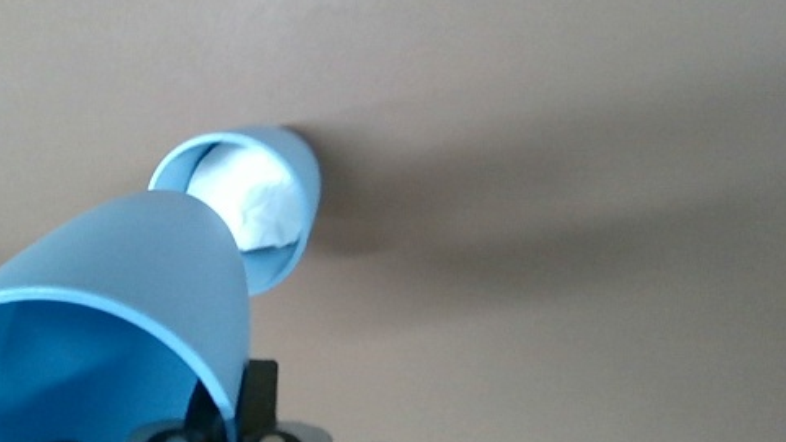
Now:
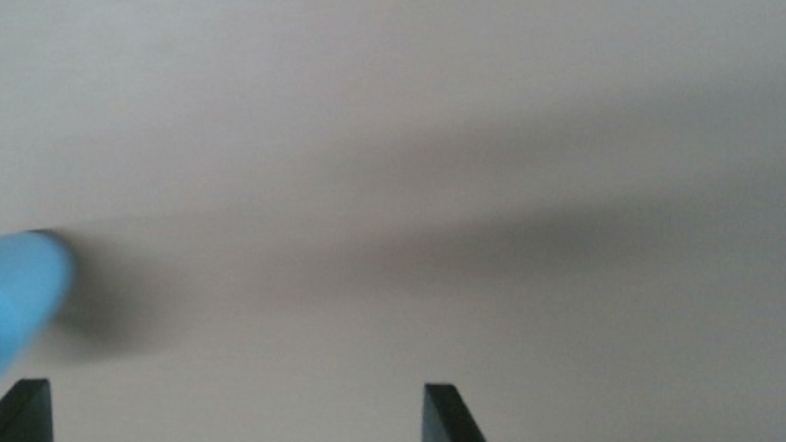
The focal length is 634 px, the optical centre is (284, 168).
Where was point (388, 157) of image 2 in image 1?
out of view
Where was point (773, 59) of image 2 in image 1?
out of view
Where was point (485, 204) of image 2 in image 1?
out of view
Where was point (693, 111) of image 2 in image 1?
out of view
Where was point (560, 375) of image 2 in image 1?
out of view
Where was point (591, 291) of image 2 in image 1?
out of view
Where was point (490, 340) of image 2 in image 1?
out of view
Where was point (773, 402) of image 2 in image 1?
out of view
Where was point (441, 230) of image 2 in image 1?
out of view
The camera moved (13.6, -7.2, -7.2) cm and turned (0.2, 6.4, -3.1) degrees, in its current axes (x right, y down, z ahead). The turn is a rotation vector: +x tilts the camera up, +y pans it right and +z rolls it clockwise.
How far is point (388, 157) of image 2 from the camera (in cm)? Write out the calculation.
Match in image 1: out of view, so can't triangulate
Depth ≈ 41.4 cm
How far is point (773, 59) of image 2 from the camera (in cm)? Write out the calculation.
Match in image 1: out of view, so can't triangulate
Depth ≈ 37.6 cm
